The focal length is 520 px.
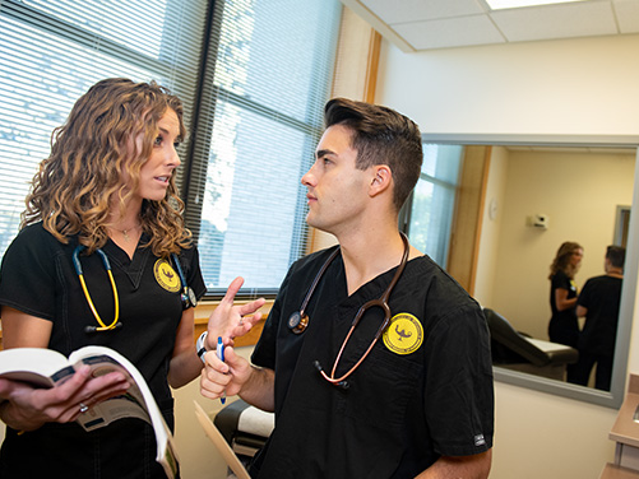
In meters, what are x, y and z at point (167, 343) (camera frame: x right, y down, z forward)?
(-0.40, 0.27, 1.38)

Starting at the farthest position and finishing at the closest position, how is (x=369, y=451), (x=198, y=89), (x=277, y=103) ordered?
1. (x=277, y=103)
2. (x=198, y=89)
3. (x=369, y=451)

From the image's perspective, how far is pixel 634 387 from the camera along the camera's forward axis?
2.76m

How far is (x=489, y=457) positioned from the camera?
1153 millimetres

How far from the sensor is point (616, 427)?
2.06m

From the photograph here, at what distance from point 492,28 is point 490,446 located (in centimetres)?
260

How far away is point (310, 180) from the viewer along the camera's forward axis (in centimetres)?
138

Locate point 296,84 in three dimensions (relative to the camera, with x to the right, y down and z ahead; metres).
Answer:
(-0.15, -1.01, 3.39)

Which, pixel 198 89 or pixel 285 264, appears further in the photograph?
pixel 285 264

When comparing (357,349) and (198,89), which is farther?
(198,89)

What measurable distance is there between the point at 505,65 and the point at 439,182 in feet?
2.82

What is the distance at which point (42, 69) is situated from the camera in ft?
6.70

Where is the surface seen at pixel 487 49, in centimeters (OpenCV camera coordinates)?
(107, -121, 329)

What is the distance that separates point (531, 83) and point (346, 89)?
3.94 ft

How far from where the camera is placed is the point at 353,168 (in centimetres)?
136

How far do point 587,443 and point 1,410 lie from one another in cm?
288

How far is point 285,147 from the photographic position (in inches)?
132

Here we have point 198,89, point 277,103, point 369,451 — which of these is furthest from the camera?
point 277,103

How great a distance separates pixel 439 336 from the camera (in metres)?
1.14

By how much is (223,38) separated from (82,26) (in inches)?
32.3

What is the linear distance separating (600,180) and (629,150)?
0.23 m

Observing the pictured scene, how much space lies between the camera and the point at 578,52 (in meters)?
3.02

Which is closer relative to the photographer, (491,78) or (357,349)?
(357,349)
